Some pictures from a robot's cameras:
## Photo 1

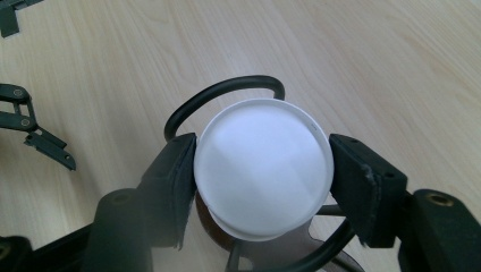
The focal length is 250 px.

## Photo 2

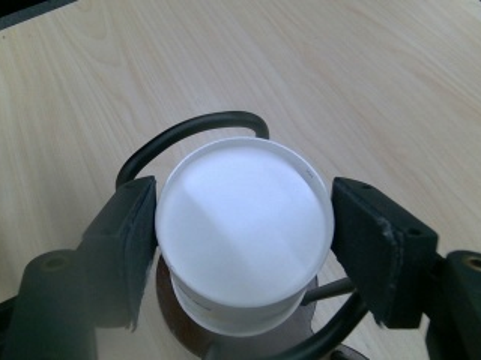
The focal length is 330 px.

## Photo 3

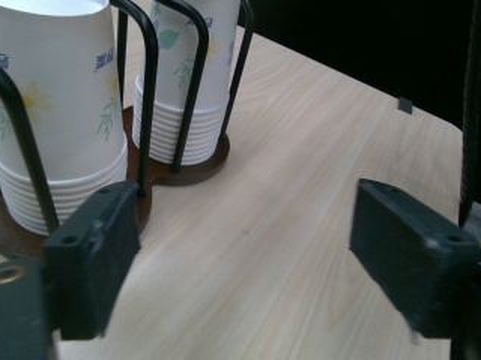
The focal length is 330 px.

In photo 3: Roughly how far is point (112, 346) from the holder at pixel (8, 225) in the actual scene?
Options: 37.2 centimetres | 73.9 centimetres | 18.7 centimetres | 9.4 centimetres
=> 9.4 centimetres
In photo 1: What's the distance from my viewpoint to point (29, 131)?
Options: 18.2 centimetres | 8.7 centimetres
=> 18.2 centimetres
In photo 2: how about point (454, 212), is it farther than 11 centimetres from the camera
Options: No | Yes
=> Yes
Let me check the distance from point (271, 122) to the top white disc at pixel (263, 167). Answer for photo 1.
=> 1.7 centimetres
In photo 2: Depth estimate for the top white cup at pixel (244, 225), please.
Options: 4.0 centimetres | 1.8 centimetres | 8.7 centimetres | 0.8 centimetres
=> 8.7 centimetres
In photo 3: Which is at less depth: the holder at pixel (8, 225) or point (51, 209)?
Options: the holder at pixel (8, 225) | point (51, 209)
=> point (51, 209)
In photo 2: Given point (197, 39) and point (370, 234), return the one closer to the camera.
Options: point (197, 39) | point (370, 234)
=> point (370, 234)
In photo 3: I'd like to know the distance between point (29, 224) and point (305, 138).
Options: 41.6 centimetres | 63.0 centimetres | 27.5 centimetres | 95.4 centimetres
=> 27.5 centimetres
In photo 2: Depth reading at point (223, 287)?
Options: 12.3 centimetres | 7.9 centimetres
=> 7.9 centimetres
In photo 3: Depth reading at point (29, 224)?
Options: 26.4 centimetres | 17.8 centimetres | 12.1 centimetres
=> 17.8 centimetres
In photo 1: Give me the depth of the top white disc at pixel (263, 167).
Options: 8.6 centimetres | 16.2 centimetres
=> 8.6 centimetres
